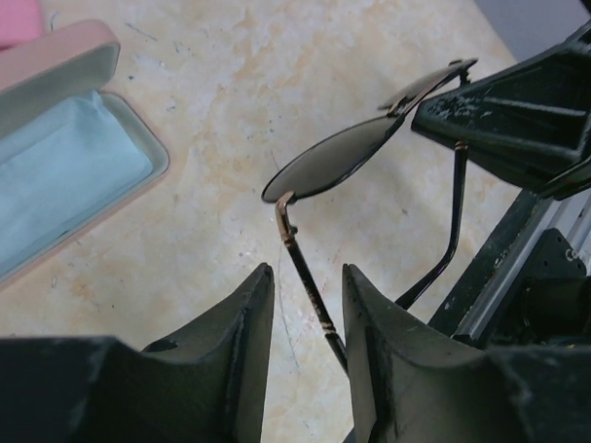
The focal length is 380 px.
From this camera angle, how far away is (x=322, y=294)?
11.80 inches

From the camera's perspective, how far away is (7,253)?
0.223 m

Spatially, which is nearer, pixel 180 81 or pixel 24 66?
pixel 24 66

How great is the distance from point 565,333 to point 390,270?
16.5 cm

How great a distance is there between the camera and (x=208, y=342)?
0.252 ft

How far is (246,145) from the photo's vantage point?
30.1 centimetres

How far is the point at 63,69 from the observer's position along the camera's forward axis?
189 mm

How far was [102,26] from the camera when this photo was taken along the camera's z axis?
19.5cm

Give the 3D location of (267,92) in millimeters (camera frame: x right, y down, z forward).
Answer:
(-23, -108, 318)

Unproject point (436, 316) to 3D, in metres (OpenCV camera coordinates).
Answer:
(0.128, 0.087, 0.340)

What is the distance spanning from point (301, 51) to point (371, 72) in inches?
2.92

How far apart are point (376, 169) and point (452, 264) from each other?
0.117m

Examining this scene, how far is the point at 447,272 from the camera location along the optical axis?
35.4cm

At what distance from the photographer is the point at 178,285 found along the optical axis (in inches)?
10.24

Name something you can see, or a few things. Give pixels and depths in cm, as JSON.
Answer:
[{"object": "table", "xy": [281, 59], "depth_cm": 32.9}, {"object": "sunglasses", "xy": [340, 157], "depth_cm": 14.8}, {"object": "open pink case", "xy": [57, 52], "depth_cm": 18.1}, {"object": "light-blue cloth", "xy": [57, 176], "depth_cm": 23.7}]

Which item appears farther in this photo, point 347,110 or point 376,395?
point 347,110

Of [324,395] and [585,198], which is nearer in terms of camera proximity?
[324,395]

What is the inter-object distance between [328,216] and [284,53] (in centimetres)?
14.8
